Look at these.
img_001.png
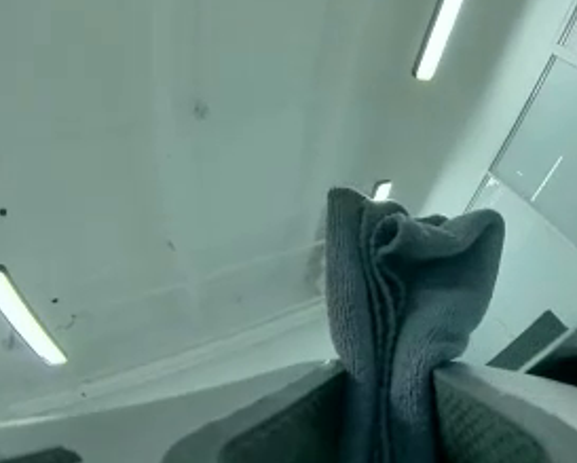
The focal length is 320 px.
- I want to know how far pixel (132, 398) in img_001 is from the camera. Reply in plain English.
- The picture puts pixel (132, 398) in img_001 at a depth of 10.7 feet.
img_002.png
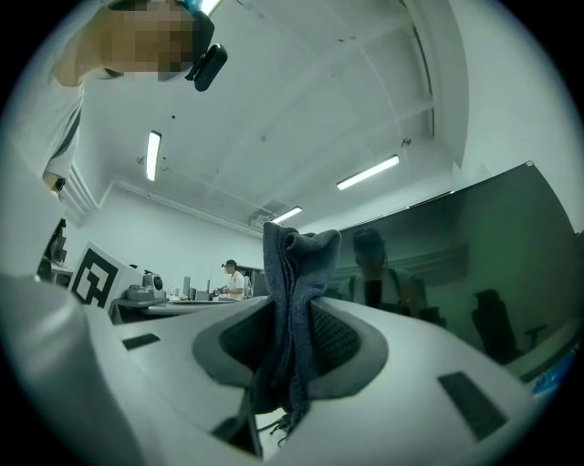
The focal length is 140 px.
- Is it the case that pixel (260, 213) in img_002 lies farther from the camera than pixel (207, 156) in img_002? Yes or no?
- Yes.
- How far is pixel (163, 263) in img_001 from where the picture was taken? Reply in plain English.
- Pixel (163, 263) in img_001 lies at roughly 10.5 feet from the camera.
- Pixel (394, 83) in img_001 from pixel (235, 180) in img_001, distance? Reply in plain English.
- A straight line from pixel (394, 83) in img_001 to pixel (235, 180) in img_001 would be 6.1 feet long.
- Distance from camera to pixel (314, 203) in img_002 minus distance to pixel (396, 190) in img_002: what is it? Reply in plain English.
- Relative to the camera, pixel (314, 203) in img_002 is deeper than pixel (396, 190) in img_002 by 5.0 feet.
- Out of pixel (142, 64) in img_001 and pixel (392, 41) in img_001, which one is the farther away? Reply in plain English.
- From the camera's viewpoint, the farther of pixel (142, 64) in img_001 and pixel (392, 41) in img_001 is pixel (392, 41) in img_001.
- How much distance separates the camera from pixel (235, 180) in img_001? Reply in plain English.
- The depth of pixel (235, 180) in img_001 is 9.8 feet.
